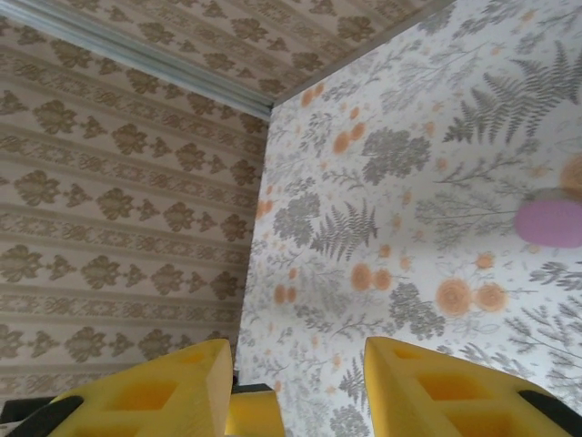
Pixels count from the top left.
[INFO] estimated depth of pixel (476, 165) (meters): 0.406
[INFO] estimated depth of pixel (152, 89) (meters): 0.786
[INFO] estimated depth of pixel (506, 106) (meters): 0.389
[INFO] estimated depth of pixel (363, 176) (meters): 0.559
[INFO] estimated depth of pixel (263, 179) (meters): 0.840
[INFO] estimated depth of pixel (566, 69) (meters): 0.347
